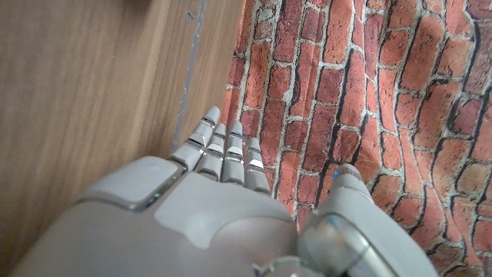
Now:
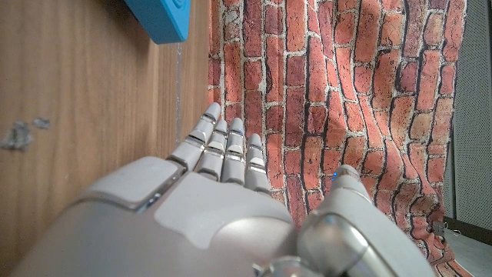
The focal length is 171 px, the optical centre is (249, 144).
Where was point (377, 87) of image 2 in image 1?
[424, 122]
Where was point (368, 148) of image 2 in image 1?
[403, 193]
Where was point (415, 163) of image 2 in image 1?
[459, 222]
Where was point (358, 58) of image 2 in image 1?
[405, 84]
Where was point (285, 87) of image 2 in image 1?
[314, 102]
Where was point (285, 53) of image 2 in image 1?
[321, 64]
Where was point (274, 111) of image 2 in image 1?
[296, 126]
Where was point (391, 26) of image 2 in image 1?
[454, 53]
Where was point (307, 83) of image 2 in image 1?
[341, 102]
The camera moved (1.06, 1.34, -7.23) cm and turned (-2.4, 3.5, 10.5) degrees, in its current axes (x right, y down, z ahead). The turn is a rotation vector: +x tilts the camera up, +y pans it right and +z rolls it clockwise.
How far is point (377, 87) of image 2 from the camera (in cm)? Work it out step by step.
Same point in image 1: (424, 122)
Lens distortion: small
Without the rotation = (424, 122) rotated by (2.4, -3.5, -10.5) degrees = (398, 87)
Parallax in x = 398 - 377 = 21 px
Pixels from centre = 398 - 249 = 149 px
Depth = (focal length * move right - pixels from centre * move ahead) / parallax = (171 * 1.06 - 149 * (-7.23)) / 21 = (181.26 - (-1077.27)) / 21 = 1258.53 / 21 = 59.9 cm
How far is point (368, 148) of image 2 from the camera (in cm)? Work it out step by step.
Same point in image 1: (403, 193)
Lens distortion: small
Without the rotation = (403, 193) rotated by (2.4, -3.5, -10.5) degrees = (389, 157)
Parallax in x = 389 - 368 = 21 px
Pixels from centre = 389 - 249 = 140 px
Depth = (focal length * move right - pixels from centre * move ahead) / parallax = (171 * 1.06 - 140 * (-7.23)) / 21 = (181.26 - (-1012.2)) / 21 = 1193.46 / 21 = 56.8 cm
